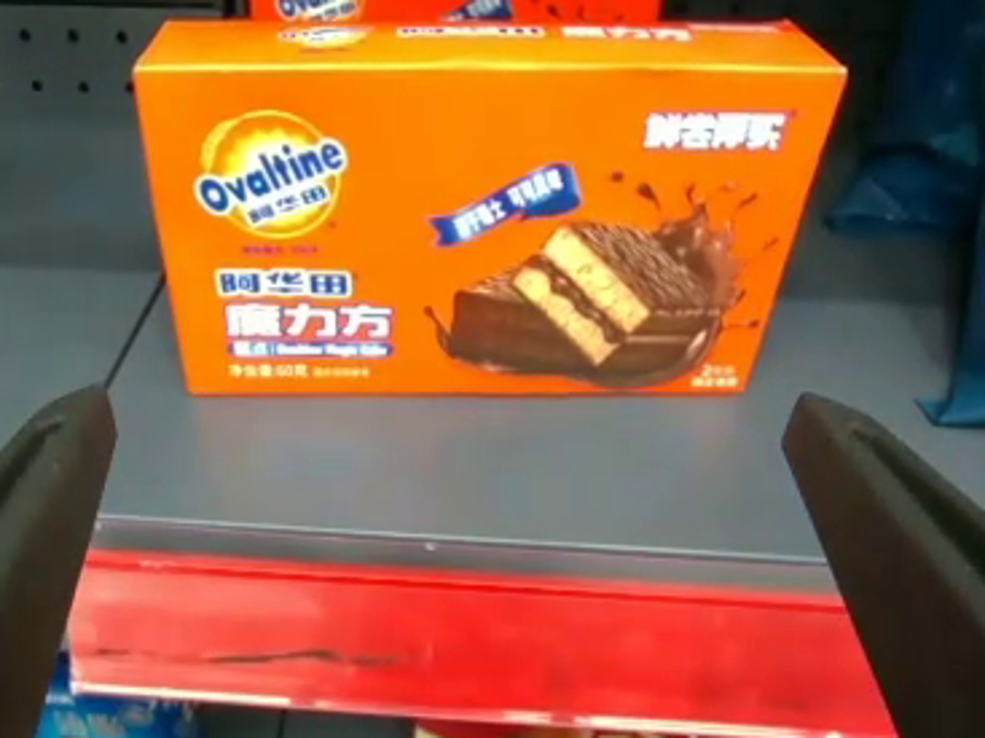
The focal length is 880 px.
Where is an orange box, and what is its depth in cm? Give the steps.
Location: (479, 205)
Edge pixels: (157, 207), (801, 207)
Span in the image = 801 - 157 = 644 px
Real span ~ 17.7 cm
Depth = focal length * real span / span in the image = 880 * 17.7 / 644 = 24.2 cm
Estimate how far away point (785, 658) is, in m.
0.224
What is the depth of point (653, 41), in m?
0.229
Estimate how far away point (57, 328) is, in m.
0.312
